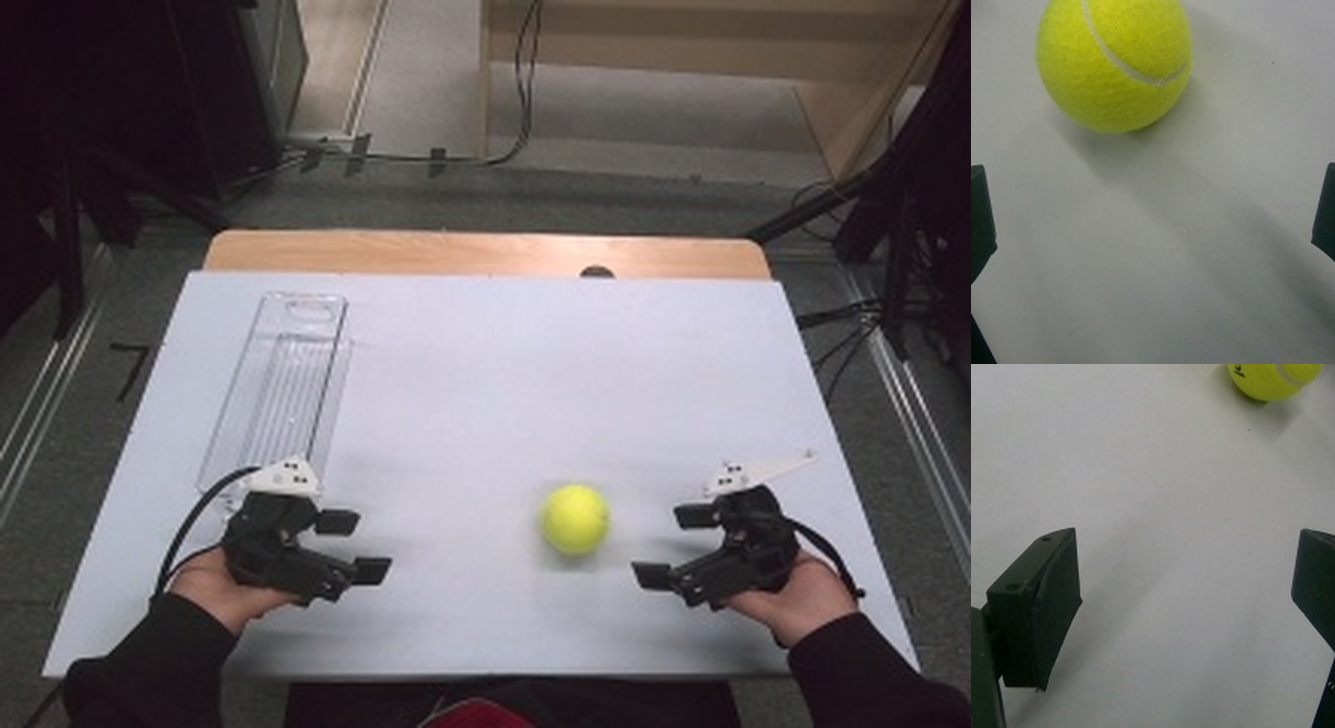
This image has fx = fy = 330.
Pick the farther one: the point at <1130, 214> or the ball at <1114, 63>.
Between the point at <1130, 214> and the ball at <1114, 63>, the greater distance from the camera belongs to the point at <1130, 214>.
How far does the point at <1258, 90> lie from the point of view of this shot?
The camera is separated from the point at <1258, 90> by 15cm.
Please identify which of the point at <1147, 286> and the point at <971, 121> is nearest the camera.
Of the point at <1147, 286> and the point at <971, 121>, the shallower in depth is the point at <1147, 286>.
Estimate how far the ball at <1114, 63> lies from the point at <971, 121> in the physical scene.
The real-world distance between the point at <971, 121> and the ball at <1114, 63> is approximately 13cm.
